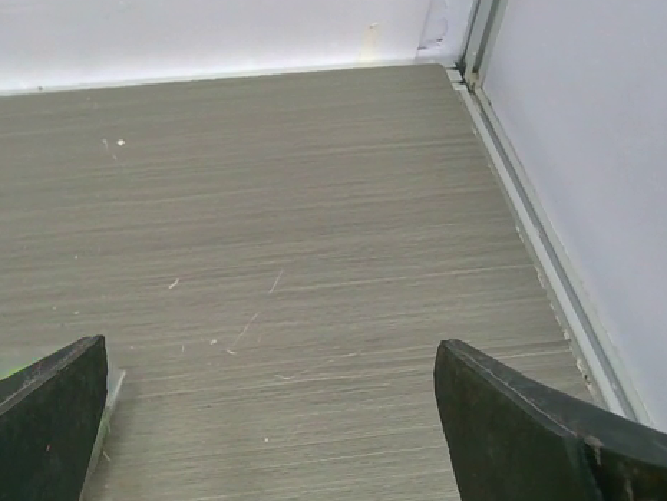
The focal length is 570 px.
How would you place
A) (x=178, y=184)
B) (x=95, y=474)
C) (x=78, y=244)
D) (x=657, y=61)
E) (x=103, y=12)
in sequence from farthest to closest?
(x=103, y=12) > (x=178, y=184) > (x=78, y=244) > (x=657, y=61) > (x=95, y=474)

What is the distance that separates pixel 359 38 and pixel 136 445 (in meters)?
0.55

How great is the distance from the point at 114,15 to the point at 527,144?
1.617 feet

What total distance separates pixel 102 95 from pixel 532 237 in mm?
511

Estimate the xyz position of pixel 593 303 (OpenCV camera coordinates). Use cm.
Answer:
(22.8, 4.8, 51.9)

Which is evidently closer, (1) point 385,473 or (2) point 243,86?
(1) point 385,473

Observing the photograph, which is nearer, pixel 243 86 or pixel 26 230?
pixel 26 230

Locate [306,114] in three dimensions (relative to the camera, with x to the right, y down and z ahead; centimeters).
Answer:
(-3.3, -15.6, 66.0)

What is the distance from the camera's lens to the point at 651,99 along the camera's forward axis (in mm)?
466

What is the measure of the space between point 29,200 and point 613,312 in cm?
56.6

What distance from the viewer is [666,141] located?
1.486 feet

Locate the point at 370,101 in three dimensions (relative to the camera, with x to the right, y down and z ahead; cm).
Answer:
(4.2, -17.5, 68.1)

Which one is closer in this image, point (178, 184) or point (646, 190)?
point (646, 190)

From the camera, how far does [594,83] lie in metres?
0.53

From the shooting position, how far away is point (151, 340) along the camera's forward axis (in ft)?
1.51

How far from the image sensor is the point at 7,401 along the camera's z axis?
94mm

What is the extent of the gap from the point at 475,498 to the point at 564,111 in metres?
0.53

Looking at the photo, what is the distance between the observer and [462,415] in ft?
0.43

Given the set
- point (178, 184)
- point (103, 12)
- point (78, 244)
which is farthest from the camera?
point (103, 12)

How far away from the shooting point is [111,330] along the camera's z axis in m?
0.46

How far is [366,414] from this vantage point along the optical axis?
0.43m

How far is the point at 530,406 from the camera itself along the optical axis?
98 mm
